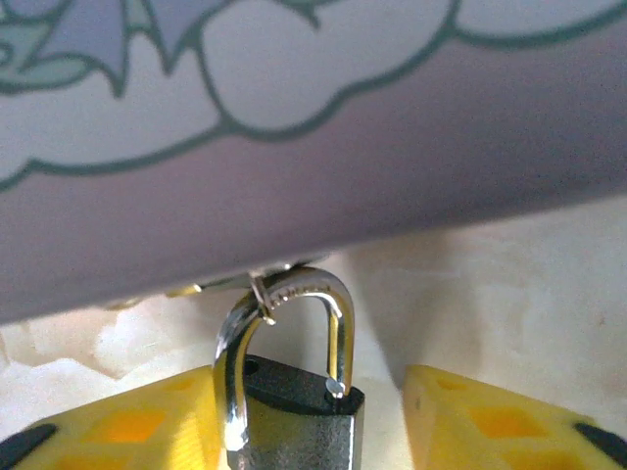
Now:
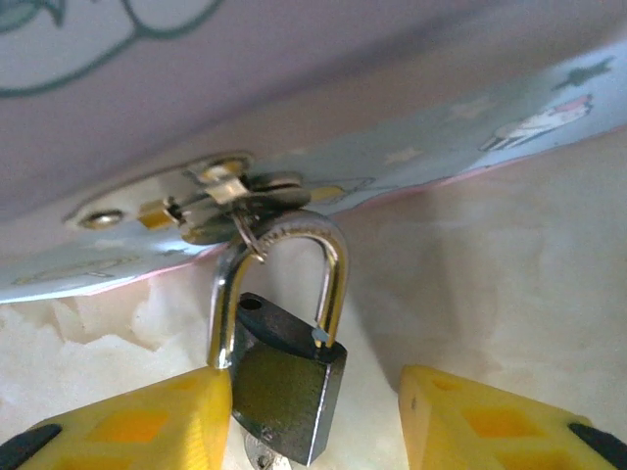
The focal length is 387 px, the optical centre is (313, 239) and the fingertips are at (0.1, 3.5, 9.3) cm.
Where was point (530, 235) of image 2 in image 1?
[515, 292]
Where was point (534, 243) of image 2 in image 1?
[518, 300]
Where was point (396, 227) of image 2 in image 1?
[389, 272]
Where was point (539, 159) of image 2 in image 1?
[530, 221]
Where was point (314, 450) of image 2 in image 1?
out of view
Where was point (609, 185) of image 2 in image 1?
[589, 256]
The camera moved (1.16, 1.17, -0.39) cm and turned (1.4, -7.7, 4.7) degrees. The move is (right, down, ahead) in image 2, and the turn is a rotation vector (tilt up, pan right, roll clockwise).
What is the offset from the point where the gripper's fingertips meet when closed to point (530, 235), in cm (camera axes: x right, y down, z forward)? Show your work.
Match in image 1: (515, 292)
Lens distortion: small
With the camera's turn undone = (515, 292) rotated by (-1.4, 7.7, -4.7) degrees = (592, 286)
Shift in x = 592 - 530 = 62 px
Pixels from centre = 592 - 313 = 279 px
Depth = (focal length * move right - pixels from centre * move ahead) / shift = (387 * 1.16 - 279 * (-0.39)) / 62 = (448.92 - (-108.81)) / 62 = 557.73 / 62 = 9.0 cm
Right of the camera = (x - centre x) * depth / focal length = (530 - 313) * 9.0 / 387 = 5.0 cm
Down from the camera = (y - centre y) * depth / focal length = (235 - 239) * 9.0 / 387 = -0.1 cm
From the fingertips = (right, down, depth) - fingertips = (5.0, -0.1, 9.0) - (0.1, 3.5, 9.3) = (4.9, -3.6, -0.3) cm
Is that point where the fingertips would close? no
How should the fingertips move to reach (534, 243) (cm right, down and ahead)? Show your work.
Match in image 1: (518, 300)
Lens distortion: small
With the camera's turn undone = (518, 300) rotated by (-1.4, 7.7, -4.7) degrees = (596, 295)
Shift in x = 596 - 534 = 62 px
Pixels from centre = 596 - 313 = 283 px
Depth = (focal length * move right - pixels from centre * move ahead) / shift = (387 * 1.16 - 283 * (-0.39)) / 62 = (448.92 - (-110.37)) / 62 = 559.29 / 62 = 9.0 cm
Right of the camera = (x - centre x) * depth / focal length = (534 - 313) * 9.0 / 387 = 5.1 cm
Down from the camera = (y - centre y) * depth / focal length = (243 - 239) * 9.0 / 387 = 0.1 cm
From the fingertips = (right, down, depth) - fingertips = (5.1, 0.1, 9.0) - (0.1, 3.5, 9.3) = (5.0, -3.4, -0.3) cm
Is that point where the fingertips would close? no
